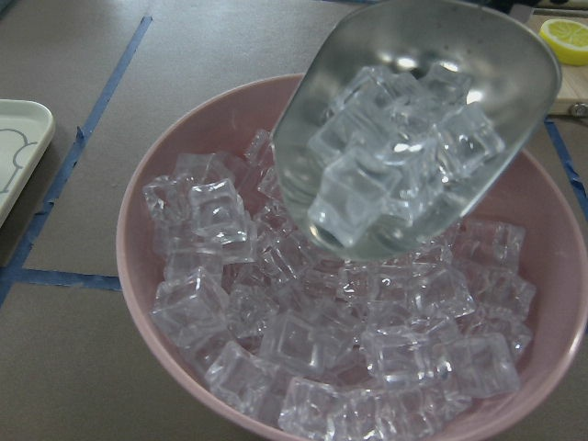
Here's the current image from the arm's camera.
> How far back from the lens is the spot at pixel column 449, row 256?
22.6 cm
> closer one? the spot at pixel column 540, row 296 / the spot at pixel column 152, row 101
the spot at pixel column 540, row 296
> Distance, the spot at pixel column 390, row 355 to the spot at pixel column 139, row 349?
14.4 cm
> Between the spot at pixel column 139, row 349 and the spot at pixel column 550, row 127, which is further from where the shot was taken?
the spot at pixel column 550, row 127
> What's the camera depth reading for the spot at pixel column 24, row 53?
41.3 cm
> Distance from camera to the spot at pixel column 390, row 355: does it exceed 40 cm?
no
